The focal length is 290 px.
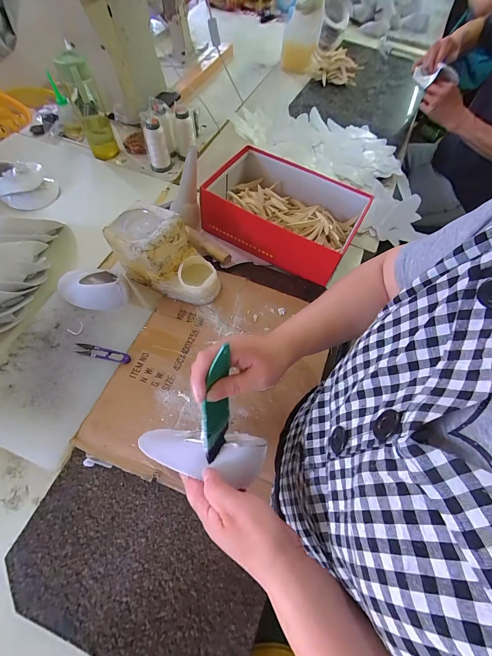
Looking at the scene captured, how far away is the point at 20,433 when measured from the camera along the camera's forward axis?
0.45m

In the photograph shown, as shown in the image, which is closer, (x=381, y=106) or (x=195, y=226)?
(x=195, y=226)

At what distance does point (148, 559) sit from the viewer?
39.2 cm

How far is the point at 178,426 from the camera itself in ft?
1.50

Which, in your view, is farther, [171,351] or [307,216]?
[307,216]

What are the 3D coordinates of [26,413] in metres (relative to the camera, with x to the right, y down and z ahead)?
(-0.352, 0.137, 0.457)

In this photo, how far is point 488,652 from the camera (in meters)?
0.13

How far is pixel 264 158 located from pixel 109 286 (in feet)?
1.55

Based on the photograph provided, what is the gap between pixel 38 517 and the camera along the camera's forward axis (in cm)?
40.6

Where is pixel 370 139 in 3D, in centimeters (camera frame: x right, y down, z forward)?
(38.4, -58.1, 88.2)

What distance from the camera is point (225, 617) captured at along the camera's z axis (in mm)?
369

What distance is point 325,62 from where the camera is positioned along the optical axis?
1.04 metres

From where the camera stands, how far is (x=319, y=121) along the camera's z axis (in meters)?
0.86

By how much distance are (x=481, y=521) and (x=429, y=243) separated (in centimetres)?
25.4

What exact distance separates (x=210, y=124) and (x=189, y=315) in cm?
72.0

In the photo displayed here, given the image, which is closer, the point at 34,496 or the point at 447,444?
the point at 447,444

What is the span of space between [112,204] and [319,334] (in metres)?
0.72

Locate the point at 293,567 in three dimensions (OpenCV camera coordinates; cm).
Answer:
(3.9, 19.4, 23.2)

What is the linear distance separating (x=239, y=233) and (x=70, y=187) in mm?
495

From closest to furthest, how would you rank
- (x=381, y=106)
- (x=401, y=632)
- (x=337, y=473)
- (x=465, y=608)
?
(x=465, y=608), (x=401, y=632), (x=337, y=473), (x=381, y=106)

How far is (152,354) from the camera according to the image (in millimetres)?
513

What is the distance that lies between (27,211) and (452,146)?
1348 mm

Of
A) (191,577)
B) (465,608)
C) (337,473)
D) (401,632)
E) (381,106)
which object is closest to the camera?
(465,608)
